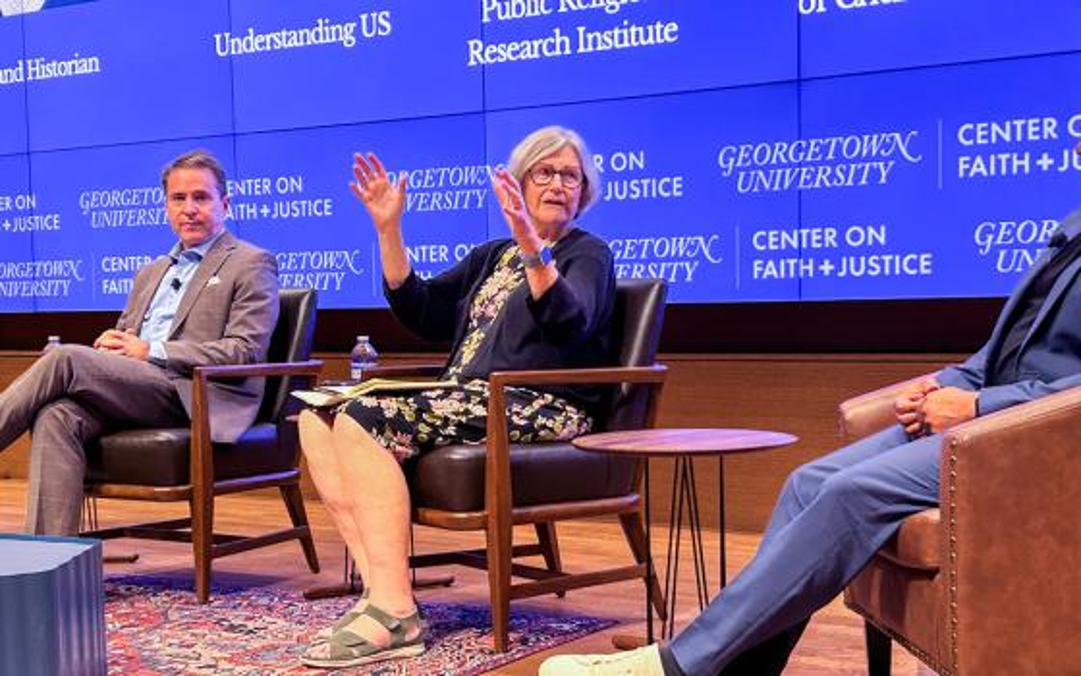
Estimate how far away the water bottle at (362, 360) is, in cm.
517.2
